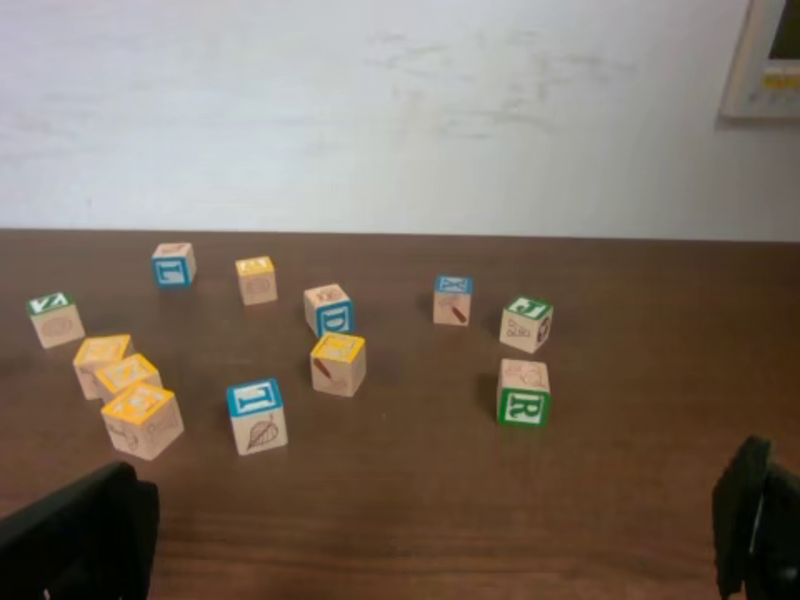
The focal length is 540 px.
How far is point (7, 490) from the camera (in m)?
0.30
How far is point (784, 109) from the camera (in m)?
0.55
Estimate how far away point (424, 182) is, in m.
0.60
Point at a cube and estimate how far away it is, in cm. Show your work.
Pixel: (254, 399)
Edges: (250, 382), (264, 449)
Size in pixels = √((264 - 250)² + (449 - 382)²) = 68 px
Real size ≈ 4.1 cm
Distance = focal length × real size / size in pixels = 540 × 4.1 / 68 = 32.6 cm
